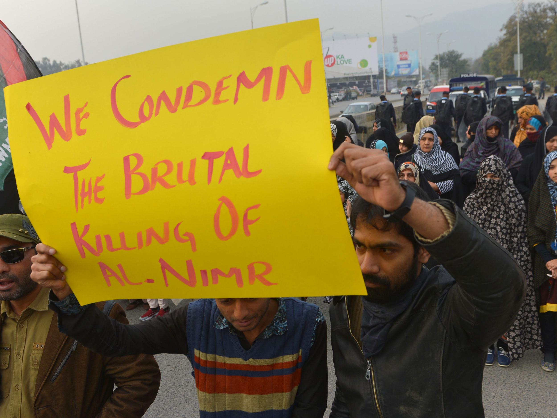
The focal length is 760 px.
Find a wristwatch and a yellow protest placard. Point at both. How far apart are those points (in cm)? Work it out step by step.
Wristwatch: at (402, 205), depth ≈ 132.4 cm
Yellow protest placard: at (188, 170), depth ≈ 144.4 cm
Gap across the image ≈ 39.5 cm
Depth gap = 144.4 − 132.4 = 12.0 cm
Total distance = √(gap across the image² + depth gap²) = √(39.5² + 12.0²) = 41.3 cm
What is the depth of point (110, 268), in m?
1.537
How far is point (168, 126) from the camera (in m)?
1.460
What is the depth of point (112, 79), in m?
1.492
